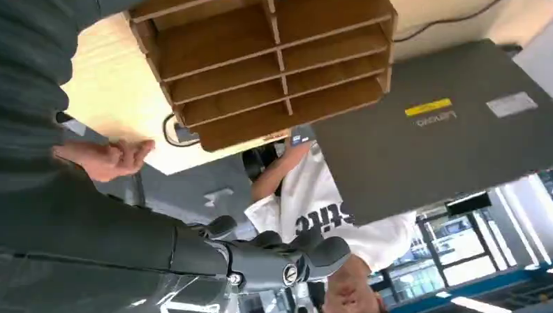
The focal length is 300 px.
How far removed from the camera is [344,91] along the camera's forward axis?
1.090ft

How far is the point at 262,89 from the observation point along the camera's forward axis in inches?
12.24

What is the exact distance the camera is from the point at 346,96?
33.0cm

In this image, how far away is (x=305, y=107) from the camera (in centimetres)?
33.0

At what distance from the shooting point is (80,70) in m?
0.35

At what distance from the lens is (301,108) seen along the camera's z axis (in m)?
0.33

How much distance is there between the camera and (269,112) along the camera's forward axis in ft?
1.08

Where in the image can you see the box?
(267,68)

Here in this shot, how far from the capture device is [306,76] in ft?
1.02
